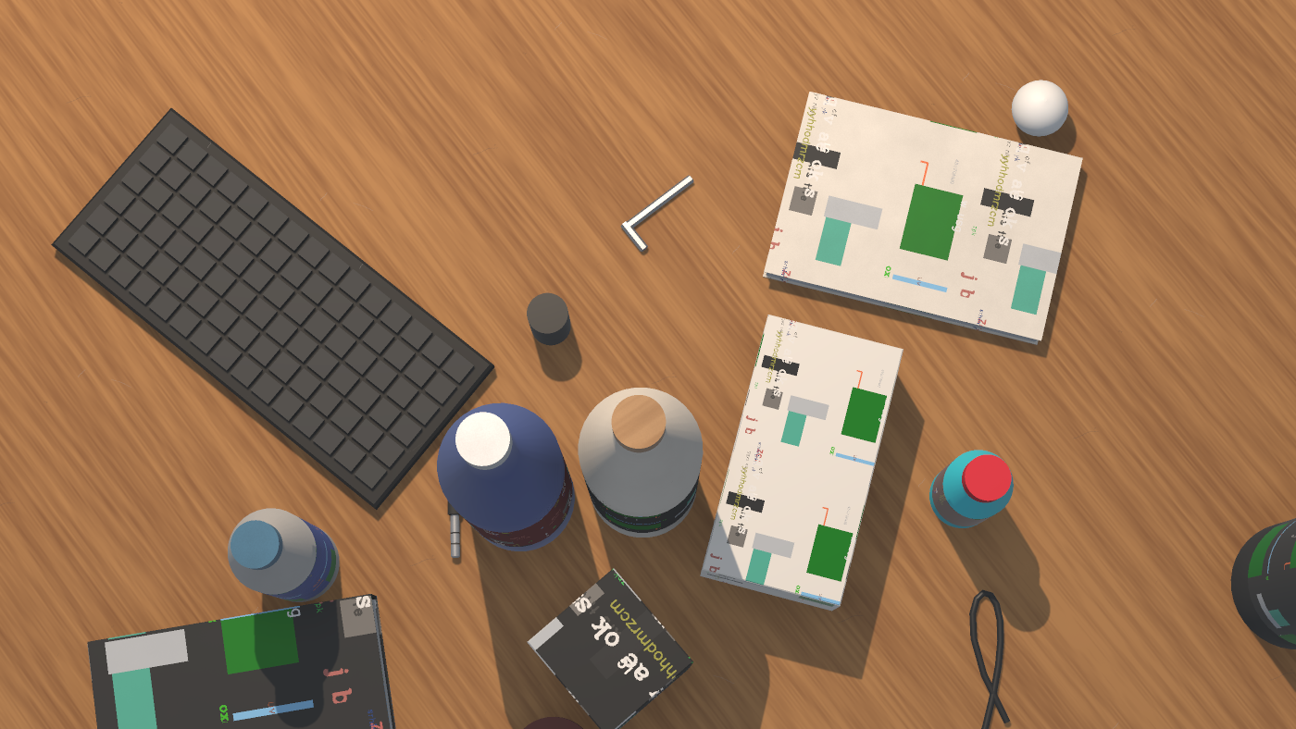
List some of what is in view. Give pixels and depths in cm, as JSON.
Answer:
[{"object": "box", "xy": [802, 463], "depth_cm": 131.2}, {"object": "bottle", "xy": [641, 461], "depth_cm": 112.8}]

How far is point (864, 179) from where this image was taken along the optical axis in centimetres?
139.7

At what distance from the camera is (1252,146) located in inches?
55.77

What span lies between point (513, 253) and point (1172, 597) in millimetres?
521

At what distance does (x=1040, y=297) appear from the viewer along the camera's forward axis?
138.2cm

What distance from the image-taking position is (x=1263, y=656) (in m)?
1.354

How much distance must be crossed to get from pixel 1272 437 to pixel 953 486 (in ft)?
0.844

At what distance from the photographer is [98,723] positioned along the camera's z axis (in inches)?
52.02

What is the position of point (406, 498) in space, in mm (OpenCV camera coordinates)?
(-169, 94, 1376)

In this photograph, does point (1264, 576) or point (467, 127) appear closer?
point (1264, 576)

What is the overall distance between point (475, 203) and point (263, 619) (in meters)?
0.329

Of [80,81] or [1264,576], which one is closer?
[1264,576]

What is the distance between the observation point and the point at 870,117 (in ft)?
4.609

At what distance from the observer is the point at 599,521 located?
137.2 centimetres

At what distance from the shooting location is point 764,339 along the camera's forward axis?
1.327 meters

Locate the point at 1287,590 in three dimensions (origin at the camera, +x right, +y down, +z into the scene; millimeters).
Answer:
(405, 143, 1244)

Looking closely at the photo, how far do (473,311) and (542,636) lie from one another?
320 millimetres

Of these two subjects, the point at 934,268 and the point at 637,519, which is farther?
the point at 934,268
